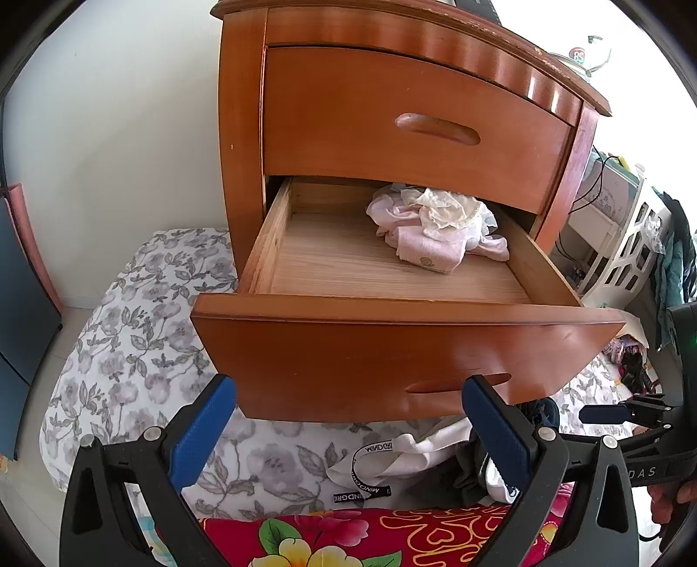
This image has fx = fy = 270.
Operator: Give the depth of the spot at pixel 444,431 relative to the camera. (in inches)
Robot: Depth: 9.5 in.
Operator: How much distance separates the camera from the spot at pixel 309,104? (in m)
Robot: I'd estimate 0.213 m.
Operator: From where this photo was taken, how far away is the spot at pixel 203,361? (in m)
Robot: Roughly 0.395 m.
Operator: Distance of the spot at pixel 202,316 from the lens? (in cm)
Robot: Maybe 12.7 cm.
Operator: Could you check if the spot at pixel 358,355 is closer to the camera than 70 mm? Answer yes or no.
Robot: no
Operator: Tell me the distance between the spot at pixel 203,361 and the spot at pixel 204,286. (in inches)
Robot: Estimated: 7.6 in.
